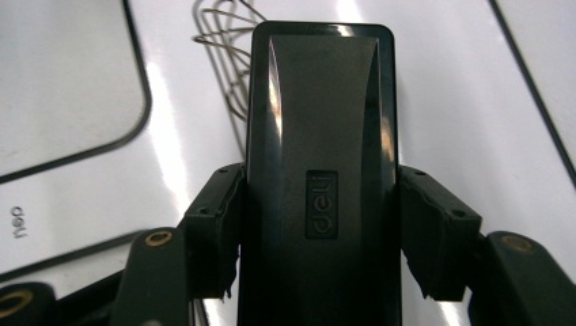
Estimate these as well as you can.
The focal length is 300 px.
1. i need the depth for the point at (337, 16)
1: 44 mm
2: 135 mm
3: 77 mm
2: 135 mm
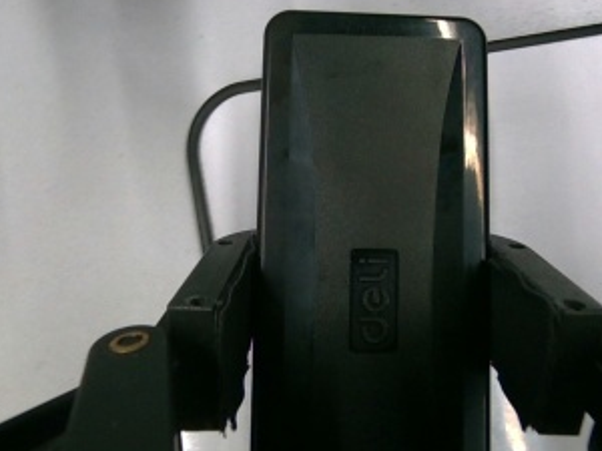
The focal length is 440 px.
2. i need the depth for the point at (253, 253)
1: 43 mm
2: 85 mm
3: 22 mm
2: 85 mm
